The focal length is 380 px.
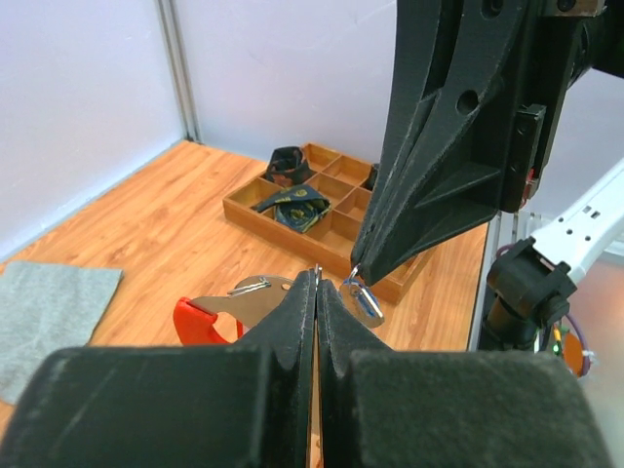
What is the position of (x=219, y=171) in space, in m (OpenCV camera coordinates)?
(-0.211, -0.142, 0.817)

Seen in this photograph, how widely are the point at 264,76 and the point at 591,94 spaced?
1.922 ft

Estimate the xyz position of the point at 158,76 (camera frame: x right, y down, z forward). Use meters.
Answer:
(-0.346, -0.349, 0.819)

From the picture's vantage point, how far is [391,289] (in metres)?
0.55

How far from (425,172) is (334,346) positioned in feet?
0.31

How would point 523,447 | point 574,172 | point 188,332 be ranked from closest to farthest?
point 523,447, point 188,332, point 574,172

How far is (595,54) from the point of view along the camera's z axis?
0.659 ft

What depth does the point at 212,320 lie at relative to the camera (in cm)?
17.5

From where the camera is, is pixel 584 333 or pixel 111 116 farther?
pixel 111 116

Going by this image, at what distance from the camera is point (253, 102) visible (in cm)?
83.8

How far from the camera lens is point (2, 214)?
1.993 ft

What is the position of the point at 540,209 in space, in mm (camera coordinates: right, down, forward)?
(430, -55, 730)

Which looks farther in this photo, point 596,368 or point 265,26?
point 265,26

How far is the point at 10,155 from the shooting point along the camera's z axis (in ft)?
1.95

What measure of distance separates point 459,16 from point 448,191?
0.226ft

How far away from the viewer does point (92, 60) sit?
2.204ft

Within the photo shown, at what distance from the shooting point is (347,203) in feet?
2.28

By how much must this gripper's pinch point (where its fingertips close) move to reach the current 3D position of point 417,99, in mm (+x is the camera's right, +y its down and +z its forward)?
(42, -75, 8)

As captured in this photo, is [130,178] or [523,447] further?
[130,178]

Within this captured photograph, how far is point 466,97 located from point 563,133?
622 mm

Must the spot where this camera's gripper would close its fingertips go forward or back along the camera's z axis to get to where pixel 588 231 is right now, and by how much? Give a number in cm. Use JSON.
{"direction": "forward", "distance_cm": 25.9}

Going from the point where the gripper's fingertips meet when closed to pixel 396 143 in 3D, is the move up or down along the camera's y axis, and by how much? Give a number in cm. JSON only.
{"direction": "up", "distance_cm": 5.8}

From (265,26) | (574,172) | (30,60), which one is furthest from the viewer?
(265,26)

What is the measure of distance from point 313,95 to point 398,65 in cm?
64.6

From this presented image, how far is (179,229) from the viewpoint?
67.3cm

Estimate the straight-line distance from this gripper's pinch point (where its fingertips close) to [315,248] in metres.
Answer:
0.45
